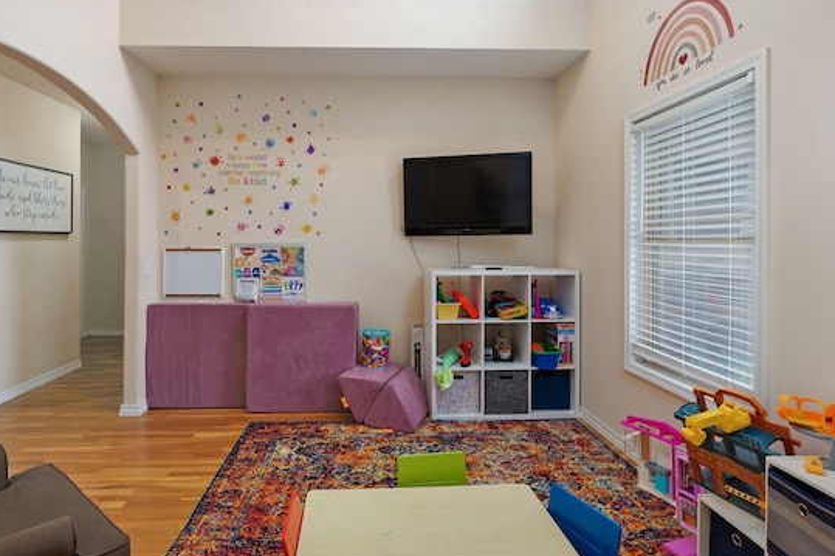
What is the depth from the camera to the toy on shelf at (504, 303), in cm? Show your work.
Edge pixels: (485, 306), (527, 306)
True size across the view ≈ 32.7 cm
Size in the image = 527 - 485 = 42 px
Focal length ≈ 470 px
Distance from the camera = focal length · true size / size in the image = 470 · 32.7 / 42 = 365.9 cm
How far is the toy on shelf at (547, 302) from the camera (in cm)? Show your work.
Edge pixels: (537, 279), (537, 318)
True size across the view ≈ 30.1 cm
Size in the image = 318 - 279 = 39 px
Distance from the camera = focal length · true size / size in the image = 470 · 30.1 / 39 = 362.7 cm
